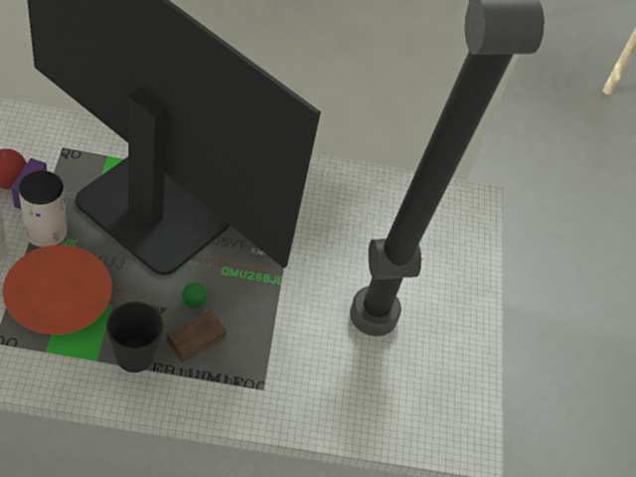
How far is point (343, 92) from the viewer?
2109 millimetres

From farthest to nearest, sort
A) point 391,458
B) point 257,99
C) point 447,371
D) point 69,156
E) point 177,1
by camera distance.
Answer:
point 177,1 → point 69,156 → point 447,371 → point 391,458 → point 257,99

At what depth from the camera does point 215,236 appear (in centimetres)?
170.7

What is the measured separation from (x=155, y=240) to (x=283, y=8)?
1.793ft

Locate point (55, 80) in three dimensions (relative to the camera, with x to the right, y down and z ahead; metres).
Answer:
(-0.424, -0.254, 1.680)

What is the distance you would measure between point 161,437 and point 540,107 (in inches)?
59.25

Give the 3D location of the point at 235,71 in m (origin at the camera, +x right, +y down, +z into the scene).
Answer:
(-0.106, -0.214, 1.331)

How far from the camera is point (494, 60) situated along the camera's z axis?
1110 millimetres

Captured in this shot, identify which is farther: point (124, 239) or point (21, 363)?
point (124, 239)

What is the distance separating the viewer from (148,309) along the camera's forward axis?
152.2 centimetres

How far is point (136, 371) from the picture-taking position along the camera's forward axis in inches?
60.91

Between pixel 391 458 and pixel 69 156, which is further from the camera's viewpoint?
pixel 69 156

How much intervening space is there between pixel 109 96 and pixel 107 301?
31.4cm

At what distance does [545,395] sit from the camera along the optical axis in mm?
2492

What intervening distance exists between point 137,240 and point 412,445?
21.42 inches

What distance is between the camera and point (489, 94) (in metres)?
1.167

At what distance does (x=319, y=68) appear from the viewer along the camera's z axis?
6.762 ft
